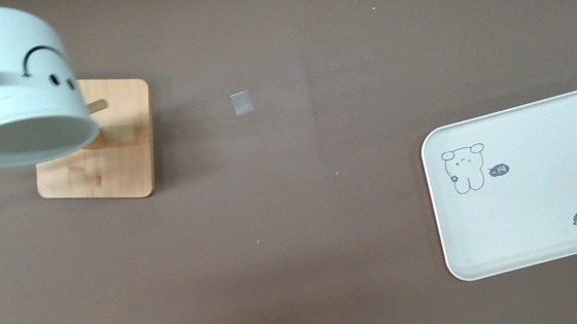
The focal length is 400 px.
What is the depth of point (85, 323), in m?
0.575
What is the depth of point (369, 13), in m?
0.528
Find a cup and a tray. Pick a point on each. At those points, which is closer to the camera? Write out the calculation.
Cup: pixel (13, 91), depth ~ 27.1 cm
Tray: pixel (528, 193), depth ~ 55.0 cm
Depths: 27.1 < 55.0
Closer: cup
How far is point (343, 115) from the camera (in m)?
0.542
